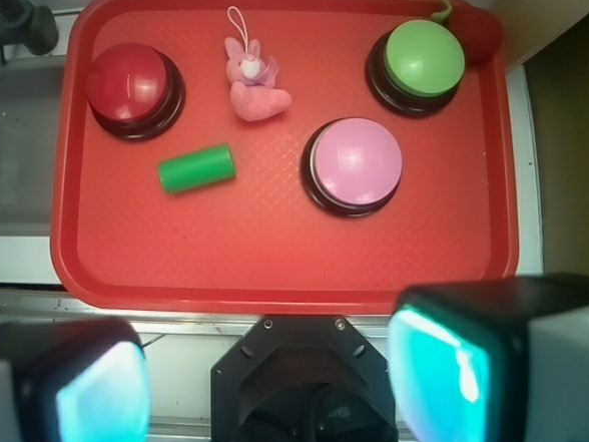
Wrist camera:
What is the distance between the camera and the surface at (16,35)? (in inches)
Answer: 10.3 inches
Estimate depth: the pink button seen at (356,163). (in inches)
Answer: 10.6 inches
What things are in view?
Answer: Three round push buttons in red, green and pink, a pink plush bunny, a green cylinder, a dark red round object and a gripper are in view, along with a red tray.
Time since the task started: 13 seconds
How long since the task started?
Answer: 13 seconds
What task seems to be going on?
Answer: Picking up or arranging small objects
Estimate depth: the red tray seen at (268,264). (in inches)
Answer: 11.5 inches
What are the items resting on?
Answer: A red plastic tray
